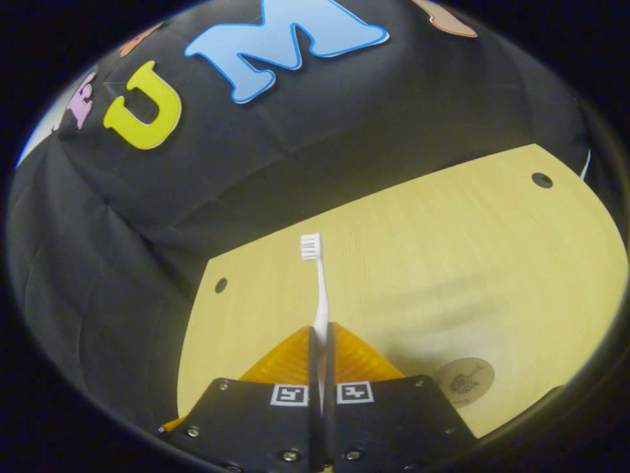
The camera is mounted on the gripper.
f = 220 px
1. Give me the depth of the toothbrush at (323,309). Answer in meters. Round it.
0.15 meters.
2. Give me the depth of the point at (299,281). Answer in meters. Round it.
0.44 meters.
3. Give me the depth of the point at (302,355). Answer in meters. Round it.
0.10 meters.
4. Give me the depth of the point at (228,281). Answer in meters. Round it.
0.58 meters.
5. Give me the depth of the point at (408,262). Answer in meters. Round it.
0.34 meters.
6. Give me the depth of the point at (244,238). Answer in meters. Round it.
0.72 meters.
